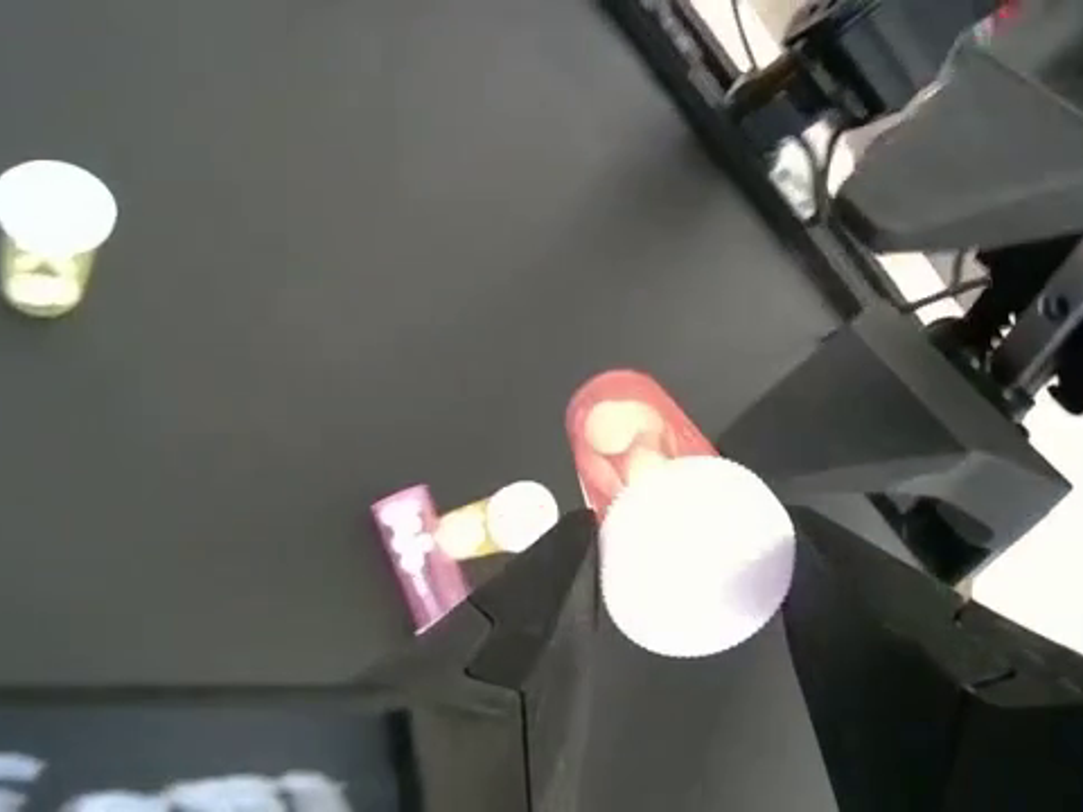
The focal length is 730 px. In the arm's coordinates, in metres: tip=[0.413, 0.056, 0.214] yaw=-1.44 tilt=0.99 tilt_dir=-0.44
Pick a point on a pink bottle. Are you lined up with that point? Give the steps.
Pink bottle: pixel (696, 555)
Going straight down, the gripper lands at: (685, 534)
Error right in the picture ≈ -0.008 m
Error up in the picture ≈ -0.006 m
Picture right, in the arm's axes = (cos(yaw), sin(yaw)) = (cos(-1.44), sin(-1.44)) = (0.130, -0.991)
Picture up, in the arm's axes = (-sin(yaw), cos(yaw)) = (0.991, 0.130)
Move = error right × picture right + error up × picture up = -0.008 × (0.130, -0.991) + (-0.006) × (0.991, 0.130) = (-0.007, 0.007) m
New position = tip + move = (0.413, 0.056) + (-0.007, 0.007) = (0.406, 0.063) m
Length of the move = √((-0.007)² + 0.007²) = 0.010 m
Lined up (within 0.02 m)? 0.010 < 0.02, so yes
